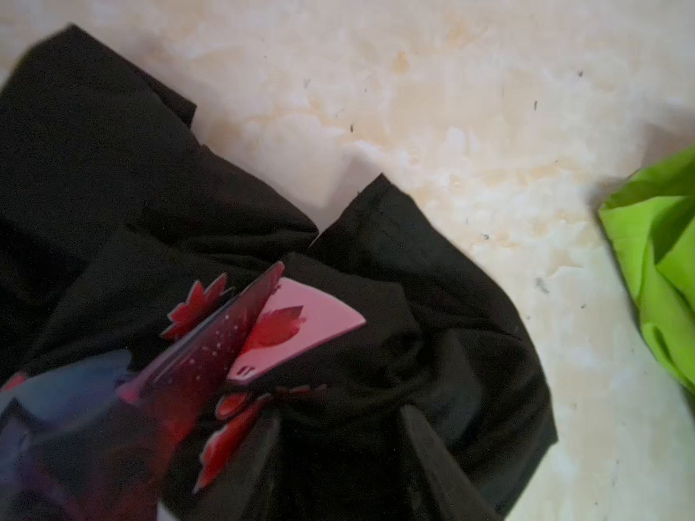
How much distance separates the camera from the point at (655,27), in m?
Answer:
0.230m
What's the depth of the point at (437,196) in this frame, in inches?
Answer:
6.9in
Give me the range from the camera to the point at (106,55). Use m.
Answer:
0.111m
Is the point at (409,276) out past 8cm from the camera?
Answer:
yep
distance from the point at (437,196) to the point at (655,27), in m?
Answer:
0.234m
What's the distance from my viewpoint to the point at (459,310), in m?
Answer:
0.144m
